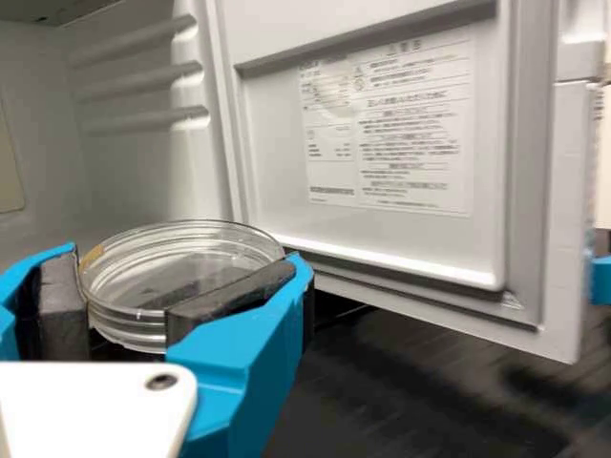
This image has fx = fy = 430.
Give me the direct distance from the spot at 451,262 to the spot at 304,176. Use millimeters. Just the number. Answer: 151
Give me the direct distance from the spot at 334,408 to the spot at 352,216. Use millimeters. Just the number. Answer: 147
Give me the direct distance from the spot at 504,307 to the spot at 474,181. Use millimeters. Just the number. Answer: 83
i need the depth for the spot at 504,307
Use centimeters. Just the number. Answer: 27.6
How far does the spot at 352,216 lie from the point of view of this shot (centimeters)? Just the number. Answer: 35.5
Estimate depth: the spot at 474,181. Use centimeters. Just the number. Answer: 27.2
